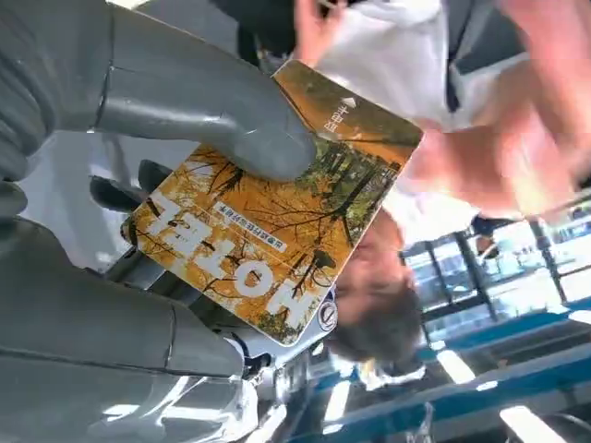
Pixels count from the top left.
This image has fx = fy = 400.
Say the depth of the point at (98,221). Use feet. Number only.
4.3

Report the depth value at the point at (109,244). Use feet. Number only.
4.4

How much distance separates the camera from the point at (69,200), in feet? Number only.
4.2

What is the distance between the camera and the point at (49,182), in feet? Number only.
4.1

